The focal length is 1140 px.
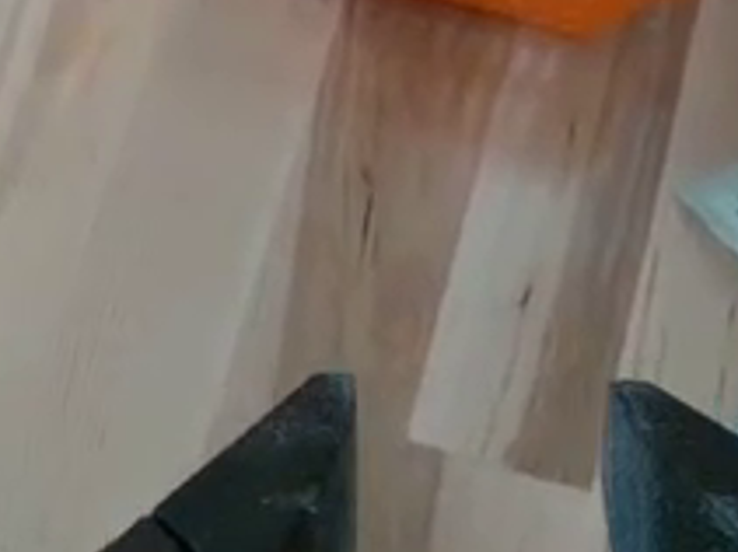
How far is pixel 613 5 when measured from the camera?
0.24m

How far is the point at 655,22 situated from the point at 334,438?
0.22 m

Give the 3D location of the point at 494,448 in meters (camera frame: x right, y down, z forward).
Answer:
(0.029, 0.039, 0.259)

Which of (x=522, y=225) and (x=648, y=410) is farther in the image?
(x=522, y=225)

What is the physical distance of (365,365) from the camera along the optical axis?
26.4cm

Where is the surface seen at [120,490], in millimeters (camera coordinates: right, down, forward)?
(-56, 48, 257)

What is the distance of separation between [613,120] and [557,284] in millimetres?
44

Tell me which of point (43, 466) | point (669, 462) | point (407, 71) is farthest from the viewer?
point (407, 71)

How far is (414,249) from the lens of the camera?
0.886ft

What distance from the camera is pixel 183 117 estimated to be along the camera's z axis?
27.8 centimetres

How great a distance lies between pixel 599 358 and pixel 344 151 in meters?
0.08

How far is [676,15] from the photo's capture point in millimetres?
284

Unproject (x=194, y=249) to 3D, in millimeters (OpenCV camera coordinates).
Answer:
(-41, -6, 270)

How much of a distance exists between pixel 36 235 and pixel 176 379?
49 millimetres

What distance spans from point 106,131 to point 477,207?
3.63 inches

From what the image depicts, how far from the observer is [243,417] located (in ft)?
0.86

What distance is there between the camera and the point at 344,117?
0.28m

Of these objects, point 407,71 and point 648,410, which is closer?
point 648,410

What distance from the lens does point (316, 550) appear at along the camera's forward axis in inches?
3.22

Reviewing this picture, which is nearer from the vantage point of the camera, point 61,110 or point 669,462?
point 669,462

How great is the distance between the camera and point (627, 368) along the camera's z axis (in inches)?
10.37

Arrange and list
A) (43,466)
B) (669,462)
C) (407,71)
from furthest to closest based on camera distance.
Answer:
(407,71) > (43,466) > (669,462)

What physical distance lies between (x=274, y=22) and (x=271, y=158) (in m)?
0.04
